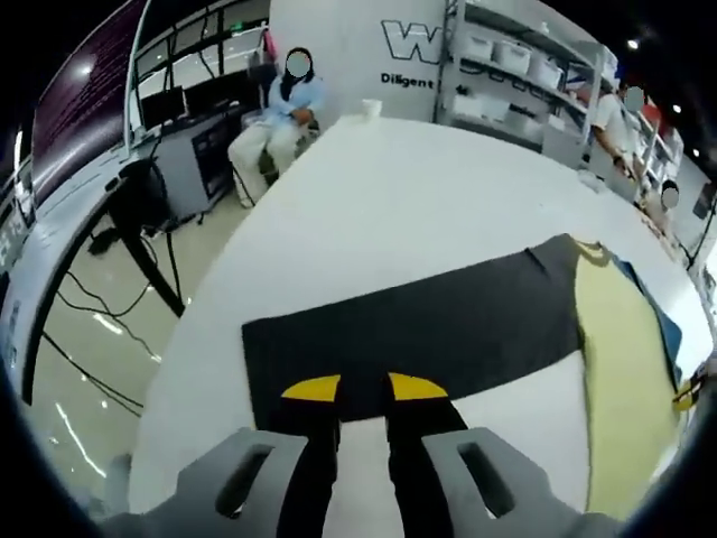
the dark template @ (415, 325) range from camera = 7.5 in
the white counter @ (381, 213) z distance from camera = 11.9 in
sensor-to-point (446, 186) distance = 14.7 in
